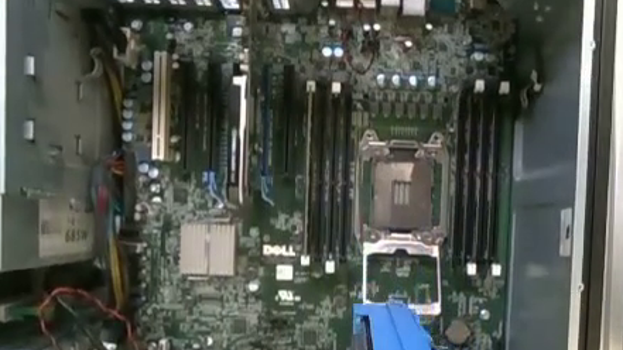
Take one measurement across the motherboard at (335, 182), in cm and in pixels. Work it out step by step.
True size ≈ 30.7 cm
Opposite edges: (138, 176), (509, 189)
Apparent size = sqrt((509 - 138)^2 + (189 - 176)^2) = 371 px
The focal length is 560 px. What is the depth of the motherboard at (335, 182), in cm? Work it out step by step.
Distance = focal length * true size / apparent size = 560 * 30.7 / 371 = 46.3 cm
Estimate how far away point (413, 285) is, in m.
0.473
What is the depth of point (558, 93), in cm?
37.2
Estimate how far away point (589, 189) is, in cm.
32.6
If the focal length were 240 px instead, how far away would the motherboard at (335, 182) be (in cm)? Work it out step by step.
Distance = focal length * true size / apparent size = 240 * 30.7 / 371 = 19.9 cm
